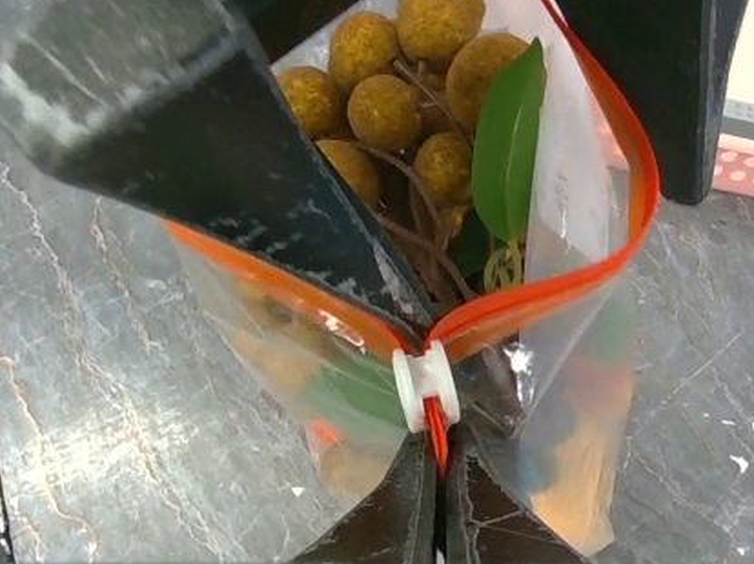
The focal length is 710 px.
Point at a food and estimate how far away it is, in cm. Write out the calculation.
Pixel: (385, 104)
Opposite edges: (385, 75), (385, 150)
Apparent size = 150 - 75 = 75 px
Real size ≈ 2.2 cm
Distance = focal length × real size / apparent size = 710 × 2.2 / 75 = 20.8 cm
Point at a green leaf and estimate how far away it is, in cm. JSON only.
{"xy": [507, 131], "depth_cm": 16.7}
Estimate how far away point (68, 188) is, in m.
0.366
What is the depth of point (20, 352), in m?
0.336
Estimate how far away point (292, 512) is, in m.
0.334
